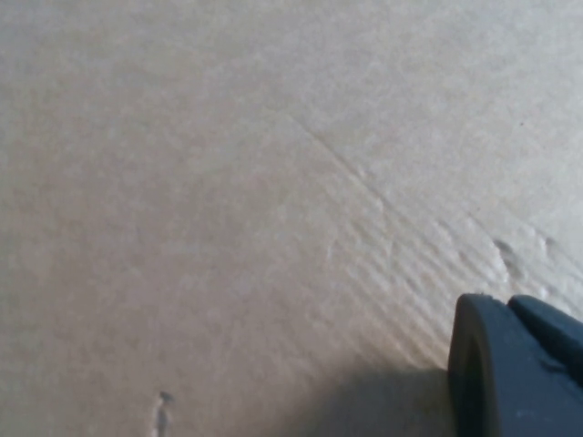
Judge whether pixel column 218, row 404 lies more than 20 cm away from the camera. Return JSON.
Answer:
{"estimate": false}
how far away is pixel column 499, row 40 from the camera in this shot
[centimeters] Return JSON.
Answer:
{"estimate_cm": 19.0}
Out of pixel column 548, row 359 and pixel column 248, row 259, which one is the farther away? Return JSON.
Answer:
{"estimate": "pixel column 248, row 259"}
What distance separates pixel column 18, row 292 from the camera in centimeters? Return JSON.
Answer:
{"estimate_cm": 11.6}
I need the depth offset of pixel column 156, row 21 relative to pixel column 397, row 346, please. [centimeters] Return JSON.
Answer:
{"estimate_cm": 4.7}
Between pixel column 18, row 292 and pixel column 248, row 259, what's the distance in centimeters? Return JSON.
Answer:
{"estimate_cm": 4.9}
